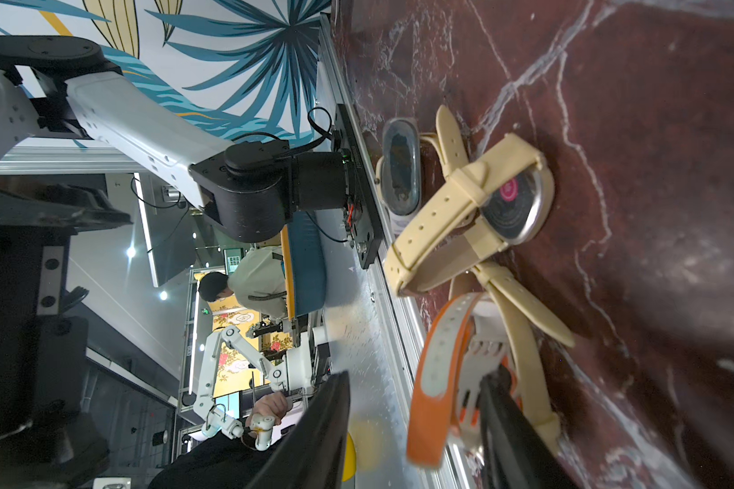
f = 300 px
* **the cream-strapped watch at <510, 193> observed depth:** 11.8 centimetres.
* **the cream-strapped watch at <510, 193> length:** 7.2 centimetres.
